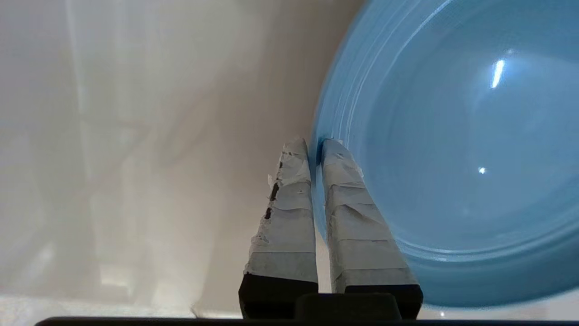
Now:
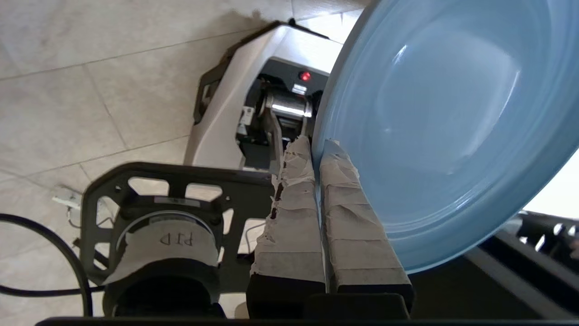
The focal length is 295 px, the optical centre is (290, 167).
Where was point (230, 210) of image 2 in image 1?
out of view
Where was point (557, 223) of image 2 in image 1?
out of view
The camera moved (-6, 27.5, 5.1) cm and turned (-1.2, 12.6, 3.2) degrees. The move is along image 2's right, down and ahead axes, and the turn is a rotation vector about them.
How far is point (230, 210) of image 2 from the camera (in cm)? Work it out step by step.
Same point in image 1: out of view, so can't triangulate
Estimated depth: about 31.3 cm
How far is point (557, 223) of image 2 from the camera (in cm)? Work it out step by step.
Same point in image 1: out of view, so can't triangulate
Estimated depth: about 52.4 cm
